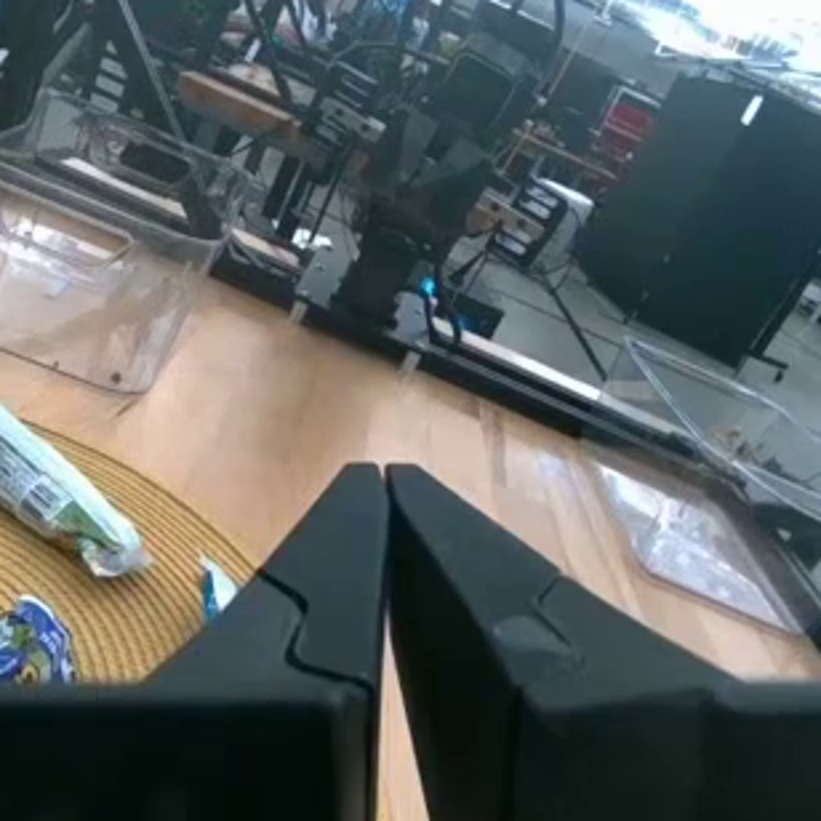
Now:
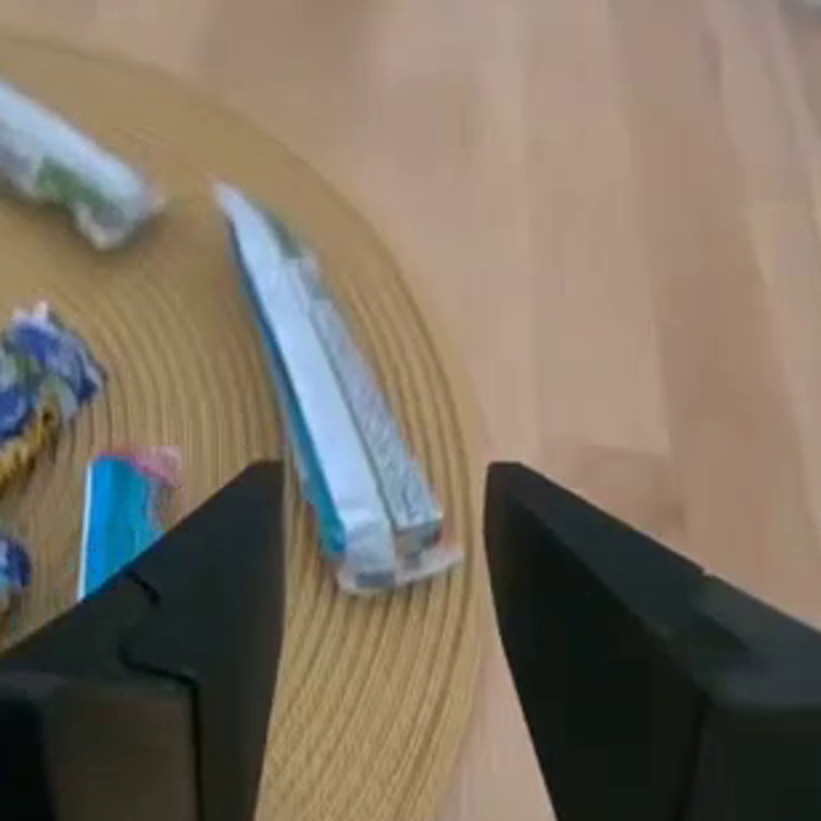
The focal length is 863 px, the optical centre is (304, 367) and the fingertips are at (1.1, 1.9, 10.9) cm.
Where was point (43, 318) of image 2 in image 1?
[45, 605]
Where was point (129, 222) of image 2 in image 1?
[123, 566]
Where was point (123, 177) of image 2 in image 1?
[128, 530]
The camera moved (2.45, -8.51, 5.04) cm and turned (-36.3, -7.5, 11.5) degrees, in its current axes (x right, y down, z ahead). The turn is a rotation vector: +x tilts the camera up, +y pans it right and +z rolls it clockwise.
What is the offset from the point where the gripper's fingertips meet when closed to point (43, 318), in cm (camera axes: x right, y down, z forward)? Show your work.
Match in image 1: (45, 605)
Lens distortion: small
With the camera's turn undone = (45, 605) rotated by (36.3, 7.5, -11.5) degrees = (159, 79)
Disparity in y = 79 − 318 = -239 px
Pixels from centre = 79 − 367 = -288 px
Depth = (focal length × move down − pixels from centre × move ahead) ÷ disparity = (863 × (-8.51) − (-288) × 5.04) ÷ (-239) = (-7344.13 − (-1451.52)) ÷ (-239) = -5892.61 ÷ (-239) = 24.7 cm
Right of the camera = (x − centre x) × depth ÷ focal length = (43 − 304) × 24.7 ÷ 863 = -7.5 cm
Down from the camera = (y − centre y) × depth ÷ focal length = (318 − 367) × 24.7 ÷ 863 = -1.4 cm
From the fingertips = (right, down, depth) − fingertips = (-7.5, -1.4, 24.7) − (1.1, 1.9, 10.9) = (-8.6, -3.3, 13.8) cm
If I closed now, would that point be between the fingertips? no
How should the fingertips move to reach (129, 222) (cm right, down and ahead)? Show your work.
Match in image 1: (123, 566)
Lens distortion: small
With the camera's turn undone = (123, 566) rotated by (36.3, 7.5, -11.5) degrees = (222, 23)
Disparity in y = 23 − 222 = -199 px
Pixels from centre = 23 − 367 = -344 px
Depth = (focal length × move down − pixels from centre × move ahead) ÷ disparity = (863 × (-8.51) − (-344) × 5.04) ÷ (-199) = (-7344.13 − (-1733.76)) ÷ (-199) = -5610.37 ÷ (-199) = 28.2 cm
Right of the camera = (x − centre x) × depth ÷ focal length = (129 − 304) × 28.2 ÷ 863 = -5.7 cm
Down from the camera = (y − centre y) × depth ÷ focal length = (222 − 367) × 28.2 ÷ 863 = -4.7 cm
From the fingertips = (right, down, depth) − fingertips = (-5.7, -4.7, 28.2) − (1.1, 1.9, 10.9) = (-6.8, -6.6, 17.3) cm
If I closed now, would that point be between the fingertips? no
